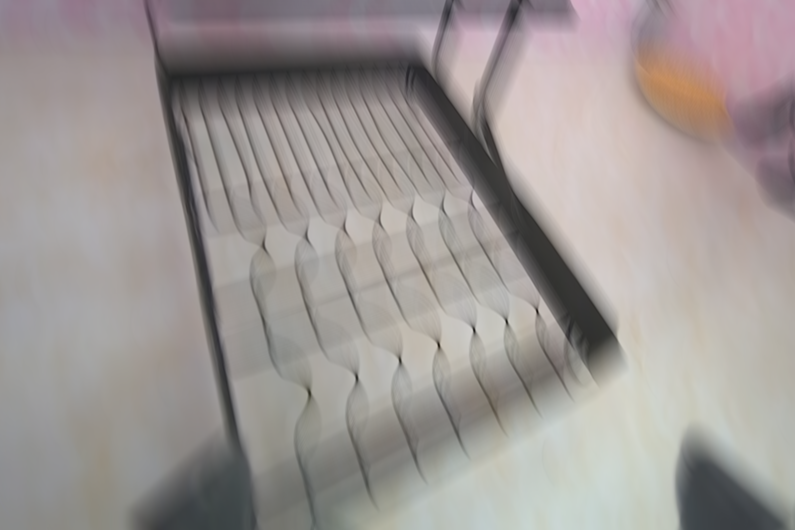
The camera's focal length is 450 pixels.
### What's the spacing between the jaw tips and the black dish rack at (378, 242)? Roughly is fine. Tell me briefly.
35 centimetres away.

